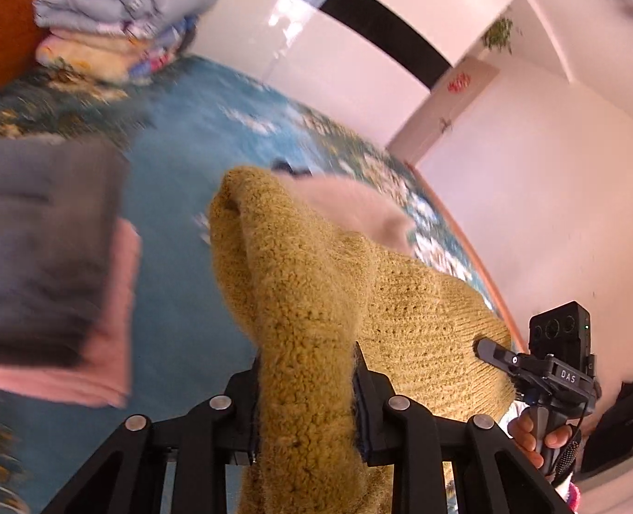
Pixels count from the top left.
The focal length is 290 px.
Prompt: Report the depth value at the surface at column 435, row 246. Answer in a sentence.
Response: Relative to the camera, the surface at column 435, row 246 sits at a depth of 1.09 m.

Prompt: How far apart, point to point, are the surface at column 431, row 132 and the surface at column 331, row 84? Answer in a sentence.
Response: The surface at column 431, row 132 and the surface at column 331, row 84 sit about 1.72 m from each other.

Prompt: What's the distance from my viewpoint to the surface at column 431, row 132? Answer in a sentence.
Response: The distance between the camera and the surface at column 431, row 132 comes out to 2.85 m.

